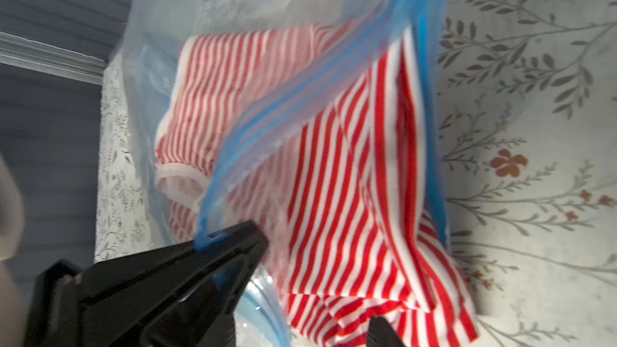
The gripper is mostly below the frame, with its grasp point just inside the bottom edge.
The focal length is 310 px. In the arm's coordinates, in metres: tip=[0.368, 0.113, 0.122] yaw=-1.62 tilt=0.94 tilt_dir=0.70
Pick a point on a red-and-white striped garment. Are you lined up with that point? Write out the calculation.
Red-and-white striped garment: at (370, 264)
Going straight down, the gripper lands at: (407, 293)
Offset right in the picture ≈ -0.019 m
Offset up in the picture ≈ 0.011 m
Picture right, in the arm's axes = (cos(yaw), sin(yaw)) = (cos(-1.62), sin(-1.62)) = (-0.049, -0.999)
Picture up, in the arm's axes = (-sin(yaw), cos(yaw)) = (0.999, -0.049)
Move = offset right × picture right + offset up × picture up = -0.019 × (-0.049, -0.999) + 0.011 × (0.999, -0.049) = (0.012, 0.018) m
New position = tip + move = (0.368, 0.113) + (0.012, 0.018) = (0.380, 0.131) m
Length of the move = √(0.012² + 0.018²) = 0.022 m
Lined up (within 0.02 m)? 0.022 ≥ 0.02, so no
